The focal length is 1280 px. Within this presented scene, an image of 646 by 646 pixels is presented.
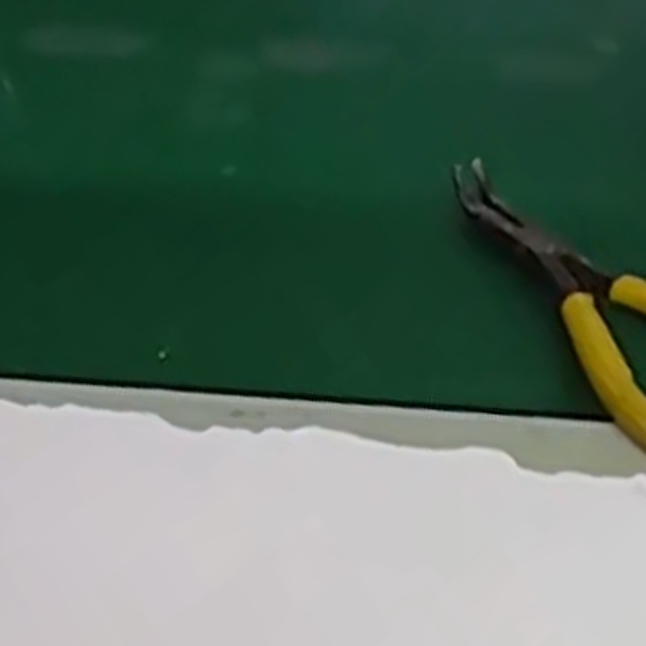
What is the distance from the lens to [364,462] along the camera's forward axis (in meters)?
0.265

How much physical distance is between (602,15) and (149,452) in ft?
0.845

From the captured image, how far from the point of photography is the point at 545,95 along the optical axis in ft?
1.324

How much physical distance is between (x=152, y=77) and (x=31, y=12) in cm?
5.7

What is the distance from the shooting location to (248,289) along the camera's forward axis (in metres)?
0.387

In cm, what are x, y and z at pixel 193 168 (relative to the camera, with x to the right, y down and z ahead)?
(-3.9, -4.6, 38.0)

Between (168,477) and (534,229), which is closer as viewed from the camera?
(168,477)

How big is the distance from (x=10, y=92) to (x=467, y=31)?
0.151 m

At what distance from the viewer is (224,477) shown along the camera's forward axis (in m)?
0.266

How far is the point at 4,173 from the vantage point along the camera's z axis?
0.395 metres

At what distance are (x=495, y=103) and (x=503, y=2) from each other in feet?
0.215

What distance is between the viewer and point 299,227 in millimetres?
379

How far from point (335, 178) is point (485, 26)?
90 millimetres

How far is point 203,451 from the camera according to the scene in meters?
0.269

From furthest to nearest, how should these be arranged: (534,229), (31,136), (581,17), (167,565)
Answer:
(581,17)
(31,136)
(534,229)
(167,565)

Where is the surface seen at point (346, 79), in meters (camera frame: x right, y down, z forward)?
(0.007, -0.078, 0.407)

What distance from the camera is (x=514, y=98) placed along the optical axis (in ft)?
1.309

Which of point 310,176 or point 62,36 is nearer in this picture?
point 310,176

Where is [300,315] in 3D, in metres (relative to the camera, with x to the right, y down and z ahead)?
(-0.007, -0.002, 0.383)

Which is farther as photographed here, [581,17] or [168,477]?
[581,17]

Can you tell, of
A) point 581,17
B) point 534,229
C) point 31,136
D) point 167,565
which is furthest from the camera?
point 581,17

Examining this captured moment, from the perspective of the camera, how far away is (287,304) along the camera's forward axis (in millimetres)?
385

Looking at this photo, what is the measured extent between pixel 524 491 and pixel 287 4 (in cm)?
22.7
